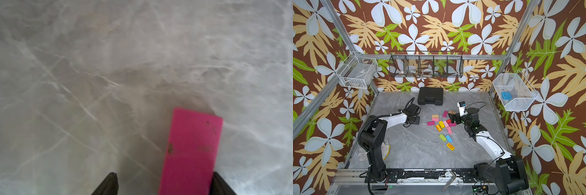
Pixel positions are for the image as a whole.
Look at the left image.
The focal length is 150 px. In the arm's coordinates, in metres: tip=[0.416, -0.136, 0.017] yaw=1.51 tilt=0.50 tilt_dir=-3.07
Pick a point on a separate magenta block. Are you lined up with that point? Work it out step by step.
Separate magenta block: pixel (190, 164)
Where the gripper would land: (162, 181)
Offset right in the image ≈ 0.017 m
Offset up in the image ≈ 0.015 m
Image right, in the arm's axes = (cos(yaw), sin(yaw)) = (cos(1.51), sin(1.51)) = (0.061, 0.998)
Image up, in the arm's axes = (-sin(yaw), cos(yaw)) = (-0.998, 0.061)
Move = offset right * image right + offset up * image up = 0.017 * (0.061, 0.998) + 0.015 * (-0.998, 0.061) = (-0.014, 0.018) m
Target = tip + move = (0.416, -0.136) + (-0.014, 0.018) = (0.402, -0.118) m
Length of the move = sqrt((-0.014)^2 + 0.018^2) = 0.023 m
Lined up (within 0.02 m)? 0.023 >= 0.02, so no
